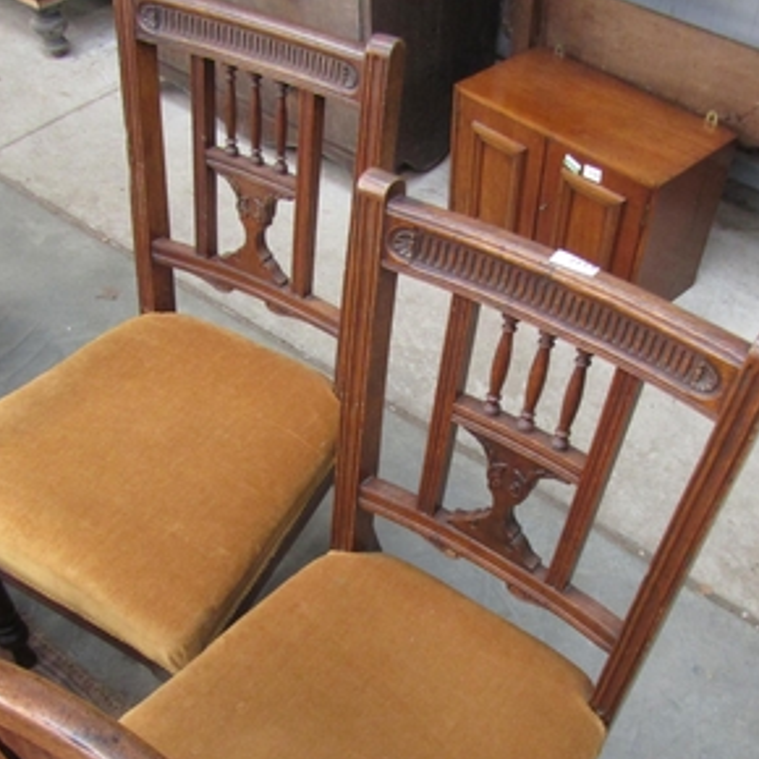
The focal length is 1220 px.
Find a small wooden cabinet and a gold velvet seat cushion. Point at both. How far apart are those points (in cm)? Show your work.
Small wooden cabinet: at (590, 166), depth ≈ 207.1 cm
Gold velvet seat cushion: at (386, 752), depth ≈ 117.1 cm
Difference across the image ≈ 86.1 cm
Depth difference = 207.1 - 117.1 = 90.0 cm
Straight-line distance = √(difference across the image² + depth difference²) = √(86.1² + 90.0²) = 124.6 cm
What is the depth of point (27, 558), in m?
1.336
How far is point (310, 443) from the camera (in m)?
1.461
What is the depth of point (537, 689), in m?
1.233
